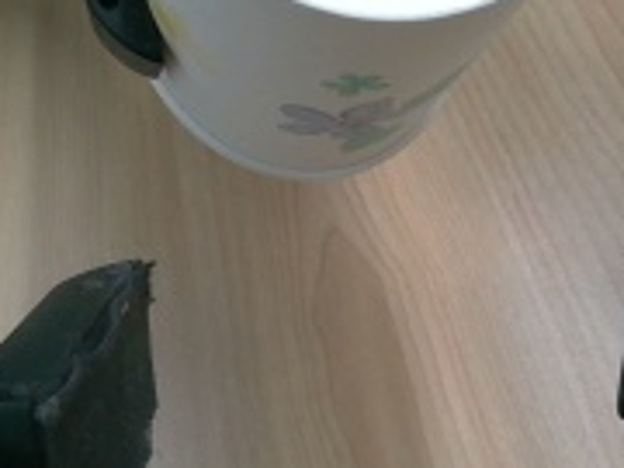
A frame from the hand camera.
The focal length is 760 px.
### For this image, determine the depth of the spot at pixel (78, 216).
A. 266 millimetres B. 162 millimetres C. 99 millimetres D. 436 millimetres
A

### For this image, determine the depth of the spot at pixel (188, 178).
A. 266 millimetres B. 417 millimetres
A

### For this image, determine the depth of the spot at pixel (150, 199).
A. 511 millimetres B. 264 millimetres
B

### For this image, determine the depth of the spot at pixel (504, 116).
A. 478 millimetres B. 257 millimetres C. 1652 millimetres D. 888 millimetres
B

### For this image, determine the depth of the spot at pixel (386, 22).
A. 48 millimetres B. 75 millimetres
B

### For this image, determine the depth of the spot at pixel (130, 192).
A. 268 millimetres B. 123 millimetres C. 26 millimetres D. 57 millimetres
A

